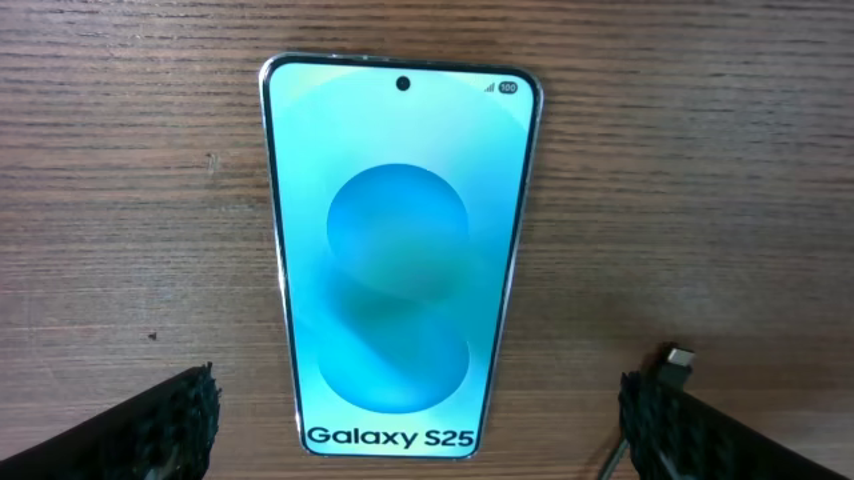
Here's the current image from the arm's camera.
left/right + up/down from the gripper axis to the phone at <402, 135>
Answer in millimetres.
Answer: 6 mm to the left, then 47 mm up
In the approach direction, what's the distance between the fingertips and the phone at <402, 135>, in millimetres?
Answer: 42 mm
